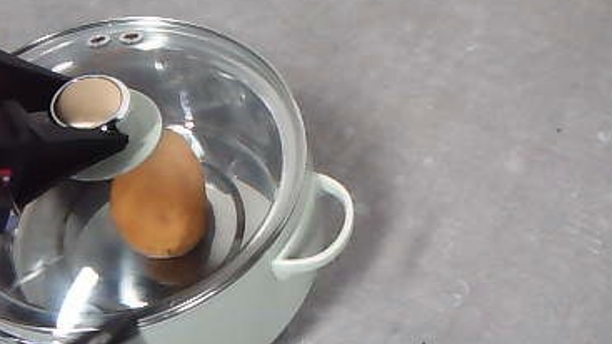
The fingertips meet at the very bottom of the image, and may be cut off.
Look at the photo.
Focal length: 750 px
What is the forward (approach-axis) distance from the jaw tips to the potato at pixel (162, 194)? Answer in a sentence.
Answer:
The forward offset of the potato at pixel (162, 194) from the gripper's fingertips along the tool axis is 13.6 inches.
Estimate how far the potato at pixel (162, 194) sits to the left or right of the gripper tips. Answer in a sentence.
Answer:
Measured left/right from the fingertips, the potato at pixel (162, 194) sits 6.1 inches left.
